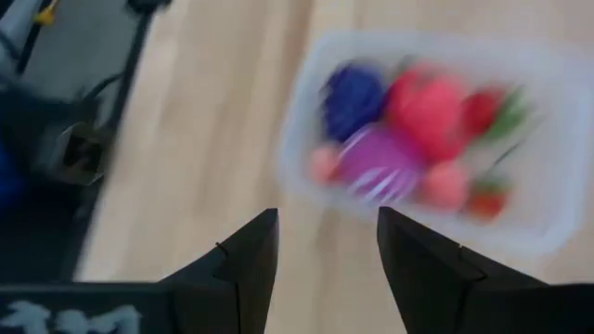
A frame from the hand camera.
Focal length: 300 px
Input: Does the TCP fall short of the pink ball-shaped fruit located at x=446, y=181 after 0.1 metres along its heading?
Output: no
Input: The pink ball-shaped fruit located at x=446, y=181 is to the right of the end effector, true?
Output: yes
